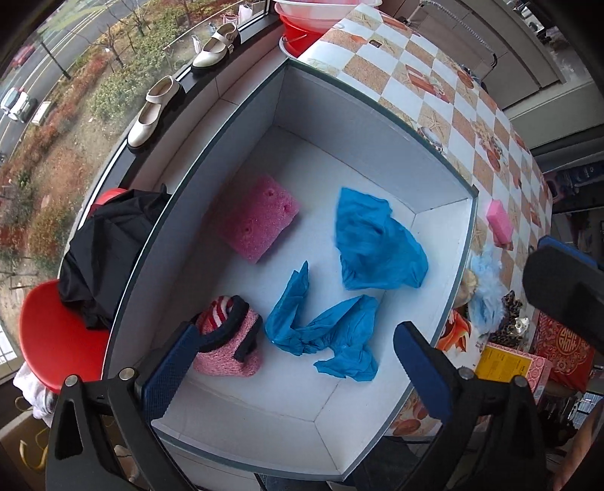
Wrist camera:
[request] Is the pink sponge near [257, 223] or is the surface at [238, 75] the farther one from the camera?
1: the surface at [238, 75]
2: the pink sponge near [257, 223]
[reply] 1
[request] How much farther off is the surface at [443, 118] than the surface at [266, 105]?
1: 24.8 cm
2: 11.5 cm
3: 5.3 cm
[reply] 2
[request] What's the distance to the white box near [446, 227] from the camera position?
1: 7.8 cm
2: 12.2 cm
3: 18.9 cm
[reply] 3
[request] What's the range from the camera to the surface at [257, 133]?
1: 56.2 cm
2: 32.7 cm
3: 11.1 cm
4: 19.0 cm
[reply] 4
